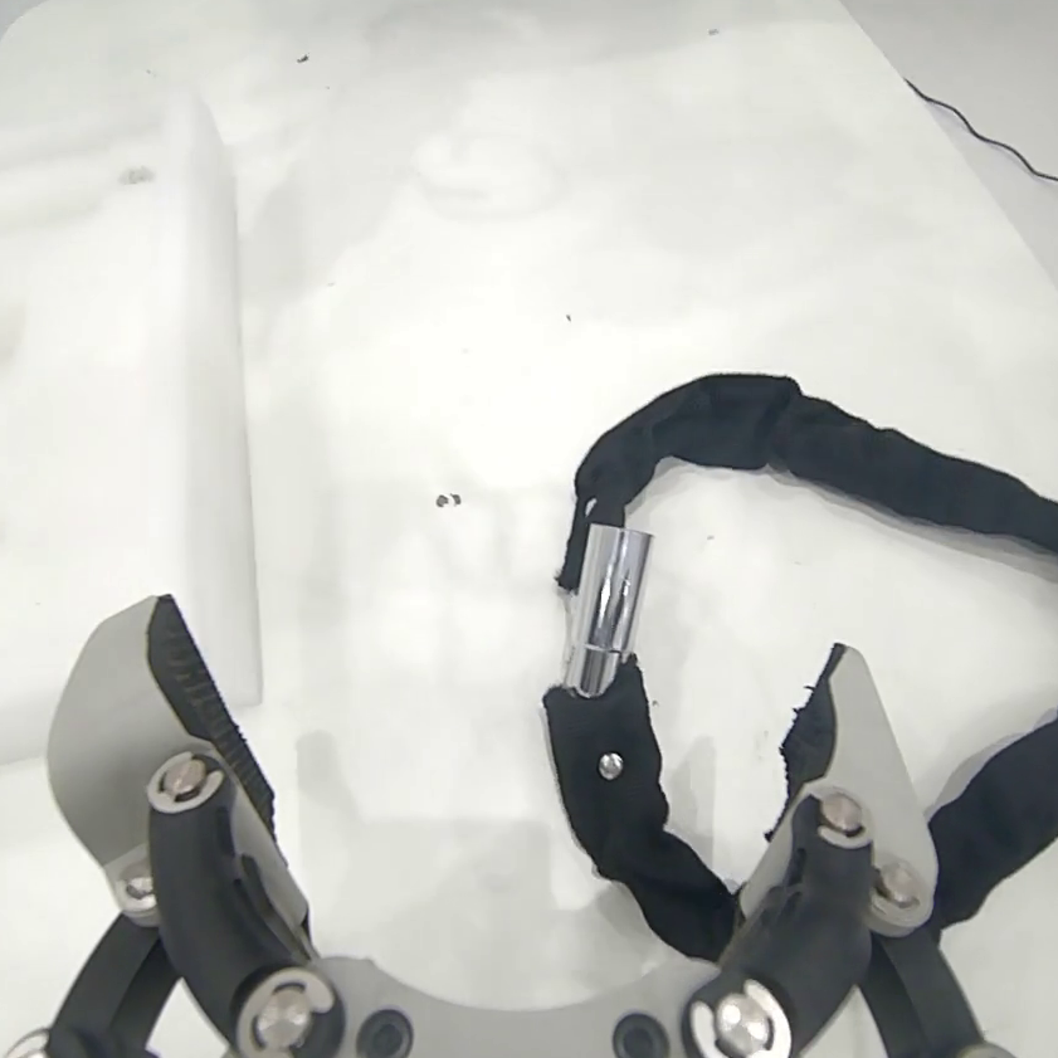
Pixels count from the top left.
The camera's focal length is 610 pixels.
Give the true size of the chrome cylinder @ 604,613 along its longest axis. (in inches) around 1.9 in
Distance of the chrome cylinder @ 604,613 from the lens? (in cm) Close to 16.8 cm.
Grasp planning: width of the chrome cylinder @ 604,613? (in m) Around 0.020 m, I'd say.
